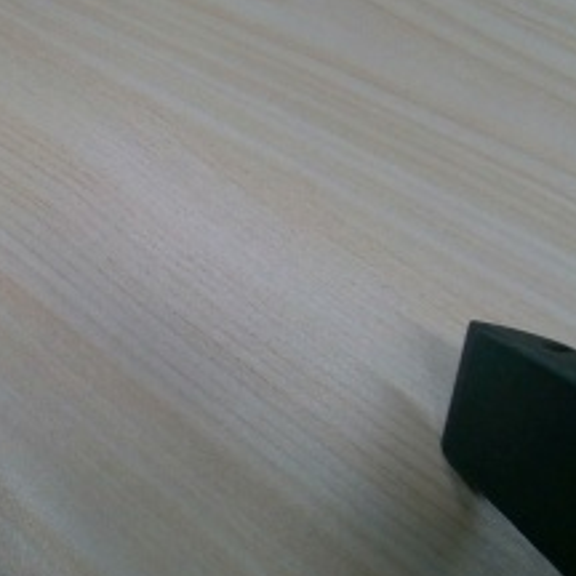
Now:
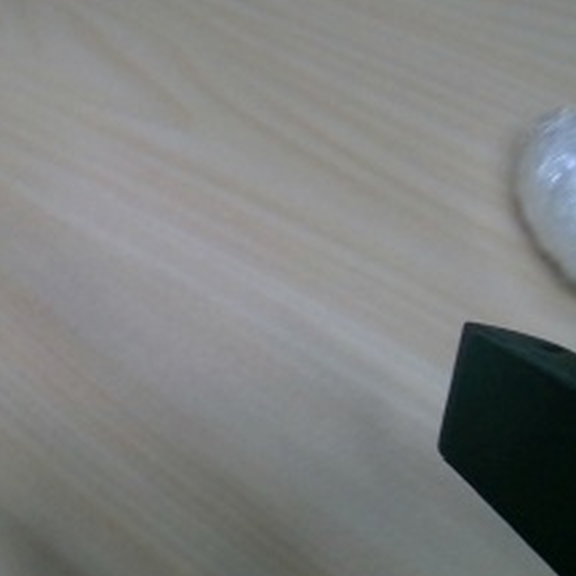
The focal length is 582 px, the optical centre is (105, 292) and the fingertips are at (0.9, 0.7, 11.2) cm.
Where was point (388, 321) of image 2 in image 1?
[533, 216]
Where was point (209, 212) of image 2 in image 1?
[310, 89]
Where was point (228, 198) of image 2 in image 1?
[332, 76]
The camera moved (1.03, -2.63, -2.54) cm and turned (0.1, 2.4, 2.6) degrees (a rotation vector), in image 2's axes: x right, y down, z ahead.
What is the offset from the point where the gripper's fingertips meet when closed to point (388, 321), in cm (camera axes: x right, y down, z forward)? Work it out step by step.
Match in image 1: (533, 216)
Lens distortion: small
With the camera's turn undone = (533, 216) rotated by (-0.1, -2.4, -2.6) degrees = (493, 201)
Shift in y = 201 - 321 = -120 px
Pixels from centre = 201 - 292 = -91 px
Depth = (focal length * move down - pixels from centre * move ahead) / shift = (582 * (-2.63) - (-91) * (-2.54)) / (-120) = (-1530.66 - 231.14) / (-120) = -1761.8 / (-120) = 14.7 cm
Right of the camera = (x - centre x) * depth / focal length = (388 - 105) * 14.7 / 582 = 7.1 cm
Down from the camera = (y - centre y) * depth / focal length = (321 - 292) * 14.7 / 582 = 0.7 cm
Offset = (right, down, depth) - fingertips = (7.1, 0.7, 14.7) - (0.9, 0.7, 11.2) = (6.2, 0.0, 3.5) cm
Between the fingers? no
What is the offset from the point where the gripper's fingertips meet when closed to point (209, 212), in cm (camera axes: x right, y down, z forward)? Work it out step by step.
Match in image 1: (310, 89)
Lens distortion: small
With the camera's turn undone = (310, 89) rotated by (-0.1, -2.4, -2.6) degrees = (274, 84)
Shift in y = 84 - 212 = -128 px
Pixels from centre = 84 - 292 = -208 px
Depth = (focal length * move down - pixels from centre * move ahead) / shift = (582 * (-2.63) - (-208) * (-2.54)) / (-128) = (-1530.66 - 528.32) / (-128) = -2058.98 / (-128) = 16.1 cm
Right of the camera = (x - centre x) * depth / focal length = (209 - 105) * 16.1 / 582 = 2.9 cm
Down from the camera = (y - centre y) * depth / focal length = (212 - 292) * 16.1 / 582 = -2.2 cm
Offset = (right, down, depth) - fingertips = (2.9, -2.2, 16.1) - (0.9, 0.7, 11.2) = (2.0, -2.9, 4.9) cm
Between the fingers? no
